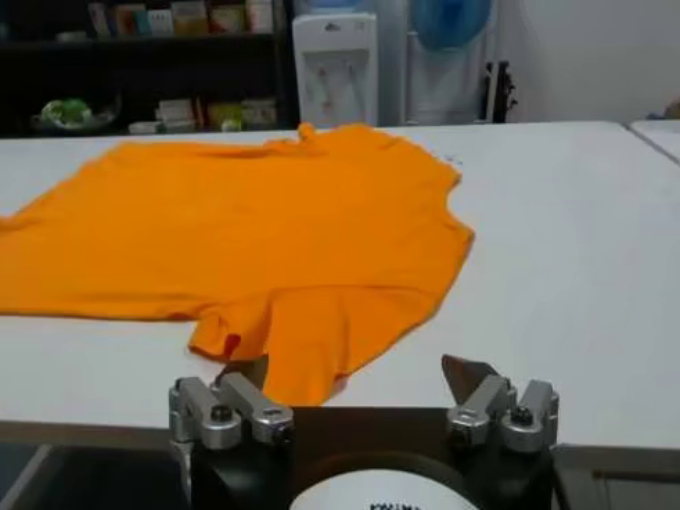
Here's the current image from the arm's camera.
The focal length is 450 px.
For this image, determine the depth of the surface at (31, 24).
199.2 cm
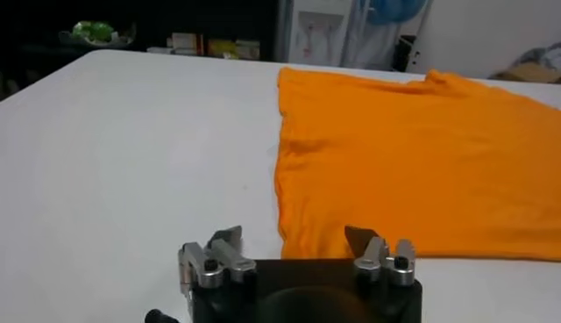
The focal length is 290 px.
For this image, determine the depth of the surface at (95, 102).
40.4 cm
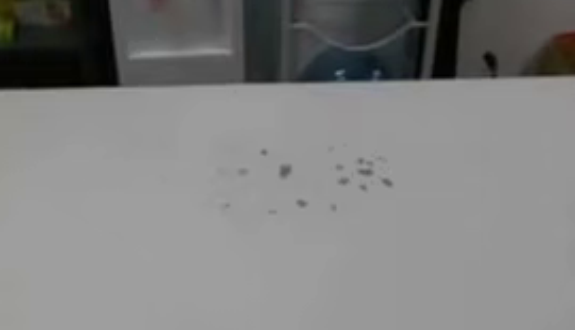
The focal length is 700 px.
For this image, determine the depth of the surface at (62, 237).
42.1 cm
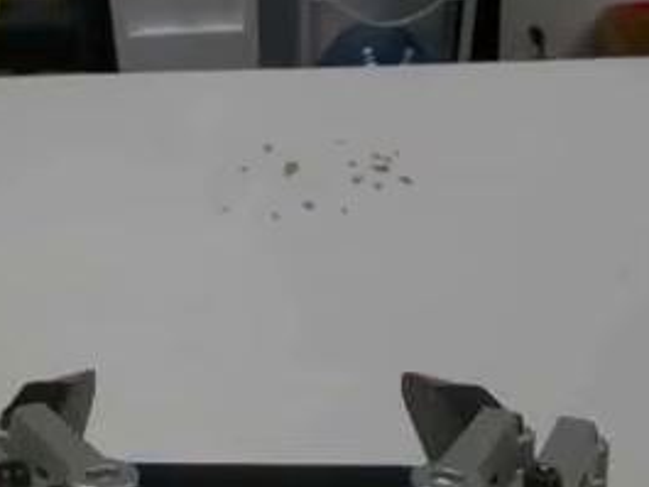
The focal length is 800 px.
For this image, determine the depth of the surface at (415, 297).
40.3 cm
